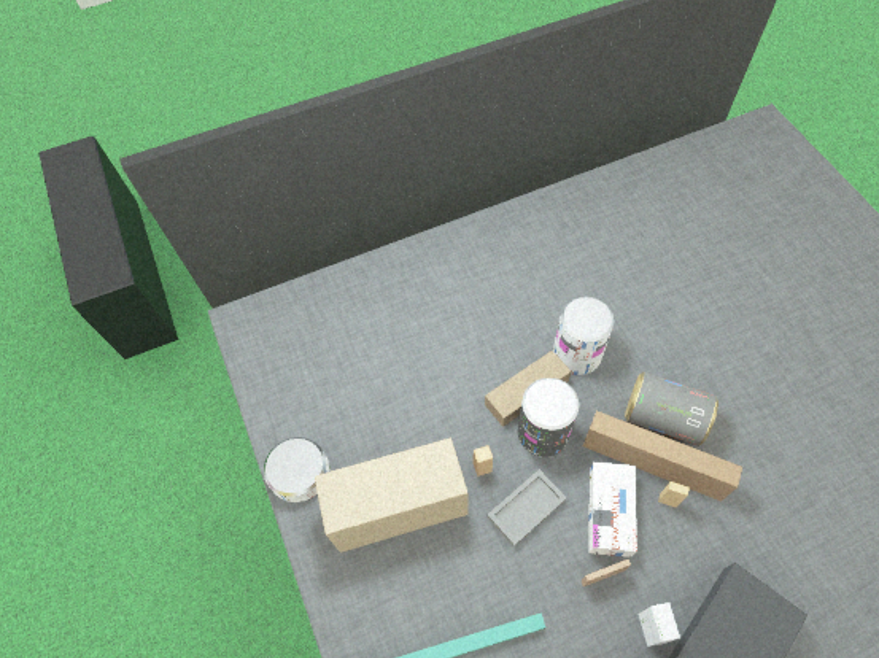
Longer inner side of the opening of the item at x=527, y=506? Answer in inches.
3.3 inches
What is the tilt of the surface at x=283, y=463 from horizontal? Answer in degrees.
0°
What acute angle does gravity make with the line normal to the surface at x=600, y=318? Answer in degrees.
0°
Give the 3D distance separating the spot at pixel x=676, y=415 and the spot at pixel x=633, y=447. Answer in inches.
3.0 inches
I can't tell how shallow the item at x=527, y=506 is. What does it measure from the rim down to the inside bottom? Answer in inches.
0.3 inches
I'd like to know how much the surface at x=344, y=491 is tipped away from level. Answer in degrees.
0°
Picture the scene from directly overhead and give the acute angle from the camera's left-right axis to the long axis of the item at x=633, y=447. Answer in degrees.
25°
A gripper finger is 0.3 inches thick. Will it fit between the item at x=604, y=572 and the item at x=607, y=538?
Yes
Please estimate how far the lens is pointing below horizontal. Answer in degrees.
59°
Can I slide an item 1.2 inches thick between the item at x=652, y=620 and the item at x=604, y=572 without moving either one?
Yes
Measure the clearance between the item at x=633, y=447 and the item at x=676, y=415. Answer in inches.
0.8 inches
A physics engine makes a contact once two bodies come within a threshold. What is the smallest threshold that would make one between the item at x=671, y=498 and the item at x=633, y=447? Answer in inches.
0.9 inches
